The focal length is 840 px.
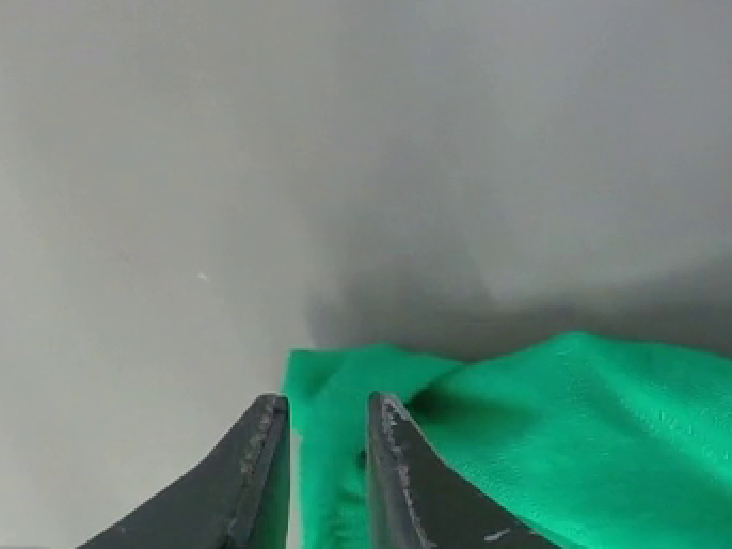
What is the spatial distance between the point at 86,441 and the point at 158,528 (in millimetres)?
179

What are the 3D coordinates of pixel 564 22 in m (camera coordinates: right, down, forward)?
(0.034, -0.043, 0.145)

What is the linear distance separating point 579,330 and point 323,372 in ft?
0.182

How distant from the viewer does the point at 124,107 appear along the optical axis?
0.191 metres

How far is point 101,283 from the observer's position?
21.8cm

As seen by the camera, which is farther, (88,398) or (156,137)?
(88,398)

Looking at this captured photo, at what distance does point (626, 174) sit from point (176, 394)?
132mm

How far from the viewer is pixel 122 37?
183 millimetres

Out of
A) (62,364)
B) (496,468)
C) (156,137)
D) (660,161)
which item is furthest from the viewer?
(62,364)

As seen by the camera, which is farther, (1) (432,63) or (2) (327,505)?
(2) (327,505)

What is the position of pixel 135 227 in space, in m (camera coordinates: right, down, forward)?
(-0.057, -0.012, 0.205)

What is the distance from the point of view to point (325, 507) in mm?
180

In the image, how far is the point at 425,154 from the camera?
6.51 inches

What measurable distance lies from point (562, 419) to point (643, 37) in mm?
72

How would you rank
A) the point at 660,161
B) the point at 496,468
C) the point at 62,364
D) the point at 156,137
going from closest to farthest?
the point at 660,161, the point at 496,468, the point at 156,137, the point at 62,364

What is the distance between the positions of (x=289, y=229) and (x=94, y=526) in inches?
5.63

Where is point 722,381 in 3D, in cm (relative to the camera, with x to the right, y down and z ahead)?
(6.2, 1.9, 14.8)

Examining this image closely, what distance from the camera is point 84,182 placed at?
206mm

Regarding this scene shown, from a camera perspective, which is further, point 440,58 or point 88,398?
point 88,398

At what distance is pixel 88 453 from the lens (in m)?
0.252

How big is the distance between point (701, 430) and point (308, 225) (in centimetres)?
8.9

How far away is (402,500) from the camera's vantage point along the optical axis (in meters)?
0.094

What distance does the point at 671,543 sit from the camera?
0.155 m
